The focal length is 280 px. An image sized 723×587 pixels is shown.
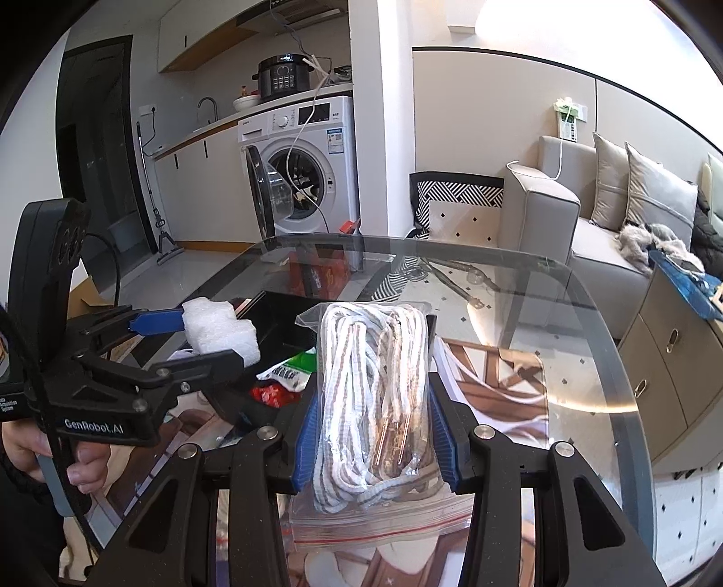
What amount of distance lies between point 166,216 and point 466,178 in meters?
2.280

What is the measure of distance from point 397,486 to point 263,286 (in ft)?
1.331

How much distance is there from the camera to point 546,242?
2.401 feet

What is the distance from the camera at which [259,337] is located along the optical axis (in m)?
0.268

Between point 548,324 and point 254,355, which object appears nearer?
point 254,355

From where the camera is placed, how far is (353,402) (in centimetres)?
10.3

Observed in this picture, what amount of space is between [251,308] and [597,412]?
365mm

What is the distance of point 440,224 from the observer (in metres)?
1.588

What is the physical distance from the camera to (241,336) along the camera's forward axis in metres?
0.145

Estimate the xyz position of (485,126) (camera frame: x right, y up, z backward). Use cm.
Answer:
(59.0, 99.9, -115.4)

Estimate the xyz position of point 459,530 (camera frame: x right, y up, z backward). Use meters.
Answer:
(0.059, -0.153, -0.143)

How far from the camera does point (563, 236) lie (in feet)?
2.281

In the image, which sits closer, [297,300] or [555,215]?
[297,300]

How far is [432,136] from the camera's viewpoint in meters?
1.299

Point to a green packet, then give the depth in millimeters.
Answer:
[294,368], 235 millimeters

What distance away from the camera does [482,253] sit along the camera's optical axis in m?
0.502

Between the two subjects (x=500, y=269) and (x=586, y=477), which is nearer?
(x=586, y=477)

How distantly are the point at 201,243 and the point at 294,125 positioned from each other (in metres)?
1.303
